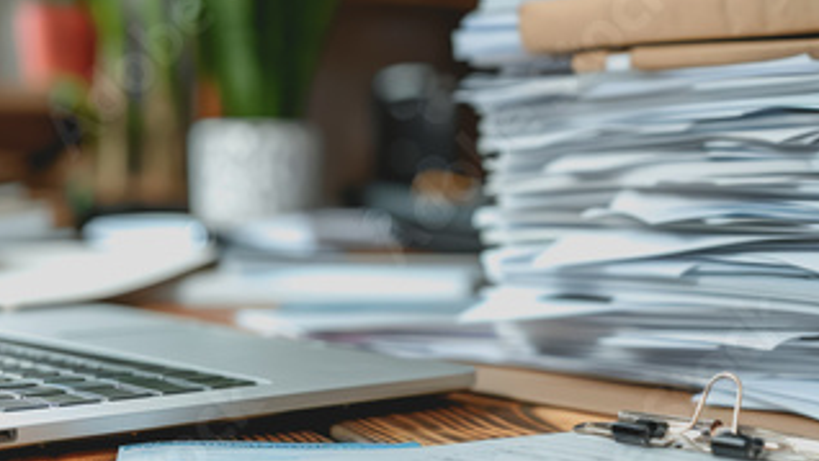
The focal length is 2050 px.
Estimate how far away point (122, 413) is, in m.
0.91
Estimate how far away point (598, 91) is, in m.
1.00
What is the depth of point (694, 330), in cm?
96.7
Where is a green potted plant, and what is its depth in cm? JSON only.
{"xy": [261, 3], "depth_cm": 170.3}
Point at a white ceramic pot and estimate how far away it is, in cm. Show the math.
Pixel: (253, 168)
Edge pixels: (189, 176), (323, 158)
Apparent size = sqrt((323 - 189)**2 + (176 - 158)**2) = 135 px
Physical size ~ 11.0 cm
Depth = focal length * physical size / apparent size = 2050 * 11.0 / 135 = 167.0 cm
